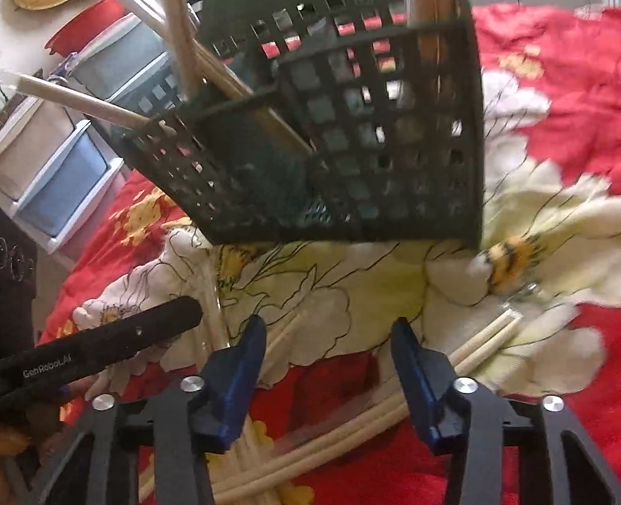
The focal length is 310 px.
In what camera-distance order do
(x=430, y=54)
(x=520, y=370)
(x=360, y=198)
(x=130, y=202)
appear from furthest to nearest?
(x=130, y=202) → (x=360, y=198) → (x=520, y=370) → (x=430, y=54)

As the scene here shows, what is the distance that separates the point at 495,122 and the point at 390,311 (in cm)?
14.5

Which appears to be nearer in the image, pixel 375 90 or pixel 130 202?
pixel 375 90

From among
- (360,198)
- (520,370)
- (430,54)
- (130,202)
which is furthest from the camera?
(130,202)

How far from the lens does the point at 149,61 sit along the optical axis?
2.265ft

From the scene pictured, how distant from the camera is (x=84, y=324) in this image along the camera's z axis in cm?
23.7

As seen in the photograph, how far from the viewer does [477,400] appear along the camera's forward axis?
0.066 meters

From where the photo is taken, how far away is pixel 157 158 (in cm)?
14.9

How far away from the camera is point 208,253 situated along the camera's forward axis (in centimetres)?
20.5

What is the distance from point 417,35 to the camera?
67 millimetres

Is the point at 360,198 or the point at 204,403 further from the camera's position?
the point at 360,198

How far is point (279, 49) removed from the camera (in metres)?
0.146

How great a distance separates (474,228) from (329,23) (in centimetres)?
12.1

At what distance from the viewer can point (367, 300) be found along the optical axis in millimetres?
136

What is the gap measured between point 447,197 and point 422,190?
11mm

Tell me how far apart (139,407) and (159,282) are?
0.514 feet

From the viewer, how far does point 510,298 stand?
111mm

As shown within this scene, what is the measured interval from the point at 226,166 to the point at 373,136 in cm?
7.2

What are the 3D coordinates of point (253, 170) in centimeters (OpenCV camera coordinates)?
(-2.6, -3.7, 13.8)

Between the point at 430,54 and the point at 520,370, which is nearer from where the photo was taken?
the point at 430,54

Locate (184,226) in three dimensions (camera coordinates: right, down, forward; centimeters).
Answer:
(-10.2, -2.0, 23.6)

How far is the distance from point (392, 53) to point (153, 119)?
0.108 m

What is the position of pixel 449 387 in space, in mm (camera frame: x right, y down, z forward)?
(38, 38, 74)
